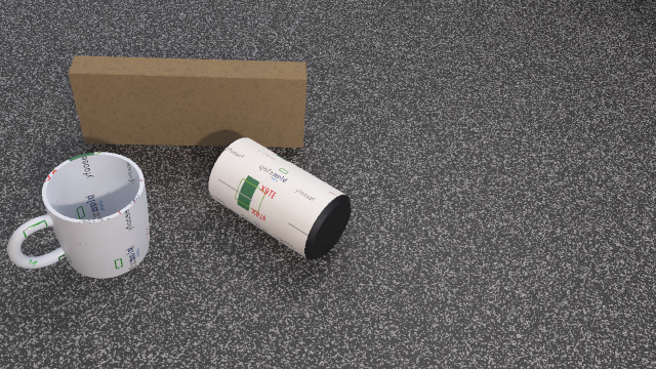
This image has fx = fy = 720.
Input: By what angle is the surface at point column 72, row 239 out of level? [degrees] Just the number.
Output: 88
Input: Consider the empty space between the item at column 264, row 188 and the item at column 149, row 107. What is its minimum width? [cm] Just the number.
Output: 4.0
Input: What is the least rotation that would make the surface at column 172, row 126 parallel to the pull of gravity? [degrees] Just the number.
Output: 0
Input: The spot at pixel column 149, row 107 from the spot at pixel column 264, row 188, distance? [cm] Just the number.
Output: 16.4
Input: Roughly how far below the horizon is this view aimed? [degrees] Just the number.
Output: 46
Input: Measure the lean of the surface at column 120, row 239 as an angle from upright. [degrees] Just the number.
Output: 2
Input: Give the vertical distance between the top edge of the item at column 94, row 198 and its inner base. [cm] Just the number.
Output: 7.5
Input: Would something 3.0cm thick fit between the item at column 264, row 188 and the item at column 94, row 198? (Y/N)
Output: Y
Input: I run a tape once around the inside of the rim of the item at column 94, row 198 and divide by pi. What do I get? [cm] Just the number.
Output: 7.5
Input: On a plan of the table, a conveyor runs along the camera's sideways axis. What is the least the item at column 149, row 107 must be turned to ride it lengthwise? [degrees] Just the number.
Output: 2
